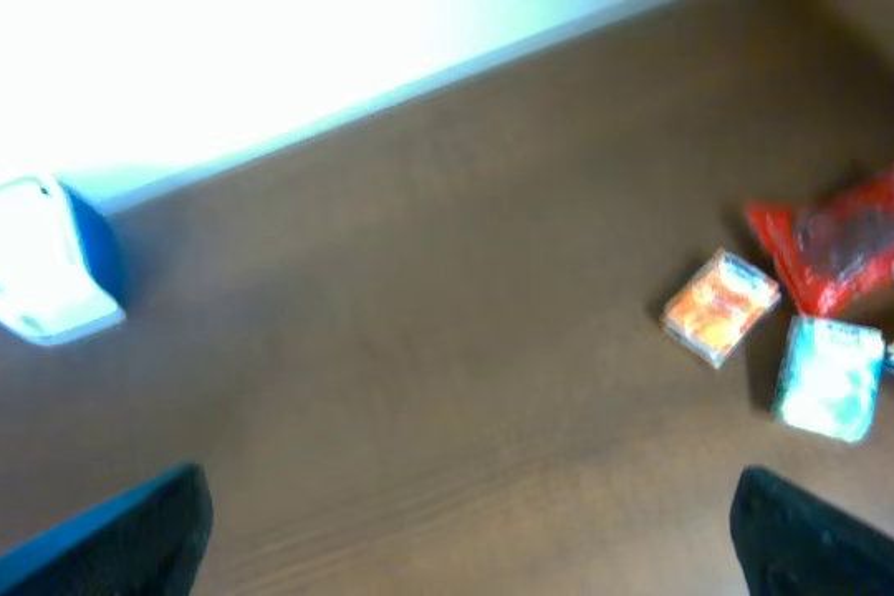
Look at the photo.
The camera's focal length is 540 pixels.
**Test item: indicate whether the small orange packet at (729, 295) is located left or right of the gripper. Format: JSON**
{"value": "right"}

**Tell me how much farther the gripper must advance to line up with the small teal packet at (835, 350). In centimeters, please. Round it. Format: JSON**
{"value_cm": 26}

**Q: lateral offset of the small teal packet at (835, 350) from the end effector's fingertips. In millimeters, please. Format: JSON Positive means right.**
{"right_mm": 260}

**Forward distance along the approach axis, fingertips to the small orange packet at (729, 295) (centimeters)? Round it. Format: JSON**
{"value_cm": 31}

